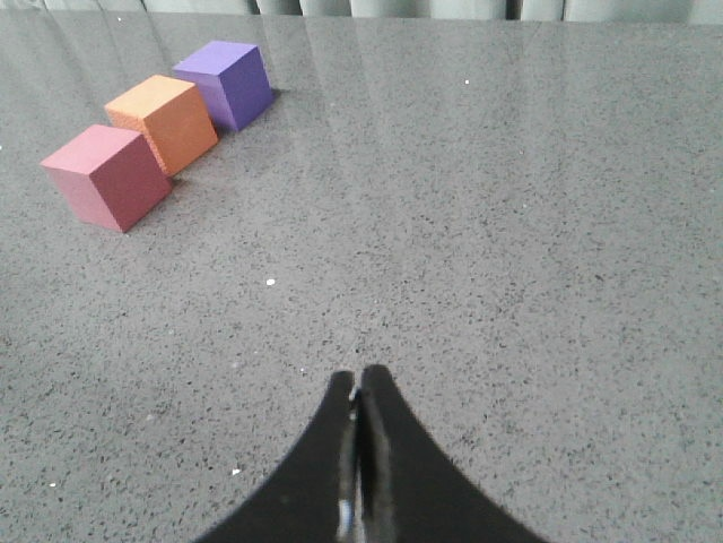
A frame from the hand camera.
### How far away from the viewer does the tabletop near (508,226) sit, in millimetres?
about 386 mm

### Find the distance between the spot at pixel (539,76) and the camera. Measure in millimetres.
about 522 mm

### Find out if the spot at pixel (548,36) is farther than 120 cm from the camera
no

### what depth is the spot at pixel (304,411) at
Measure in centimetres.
about 30.9 cm

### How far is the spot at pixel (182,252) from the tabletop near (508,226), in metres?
about 0.243 m

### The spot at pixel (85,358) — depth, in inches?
about 14.4 in

